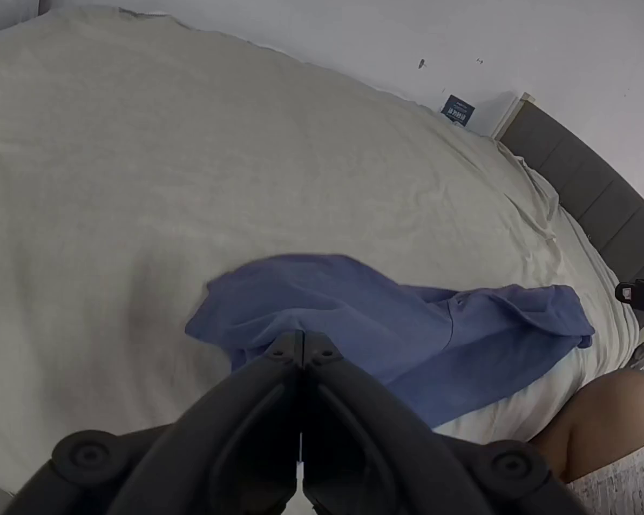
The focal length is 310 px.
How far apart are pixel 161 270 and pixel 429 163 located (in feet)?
2.059

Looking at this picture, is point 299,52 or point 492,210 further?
point 299,52

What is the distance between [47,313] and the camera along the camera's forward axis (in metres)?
0.165

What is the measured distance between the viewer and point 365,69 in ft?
3.507

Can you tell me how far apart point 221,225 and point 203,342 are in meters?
0.126

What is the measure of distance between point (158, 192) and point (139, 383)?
0.636 feet

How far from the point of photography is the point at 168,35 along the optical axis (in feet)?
1.941

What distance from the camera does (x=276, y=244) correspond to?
31.5cm

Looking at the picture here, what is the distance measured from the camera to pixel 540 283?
21.19 inches

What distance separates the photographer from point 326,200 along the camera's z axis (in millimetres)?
402

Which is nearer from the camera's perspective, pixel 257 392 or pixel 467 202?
pixel 257 392

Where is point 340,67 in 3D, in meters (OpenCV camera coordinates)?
(0.080, -0.746, 1.049)

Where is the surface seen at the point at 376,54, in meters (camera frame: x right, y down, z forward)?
(0.230, -0.800, 1.022)

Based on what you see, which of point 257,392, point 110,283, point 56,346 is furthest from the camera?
point 110,283

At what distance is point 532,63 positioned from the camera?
108.7 centimetres

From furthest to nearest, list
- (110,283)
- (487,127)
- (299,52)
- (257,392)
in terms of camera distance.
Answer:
(487,127), (299,52), (110,283), (257,392)

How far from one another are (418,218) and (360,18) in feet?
3.050

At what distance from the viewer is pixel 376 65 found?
3.473ft

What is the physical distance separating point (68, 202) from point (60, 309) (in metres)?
0.116

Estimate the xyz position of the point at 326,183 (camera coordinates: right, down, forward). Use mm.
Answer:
(7, -105, 426)

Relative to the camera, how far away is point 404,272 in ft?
1.230

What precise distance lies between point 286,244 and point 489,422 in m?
0.309

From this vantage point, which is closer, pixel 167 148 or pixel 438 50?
pixel 167 148
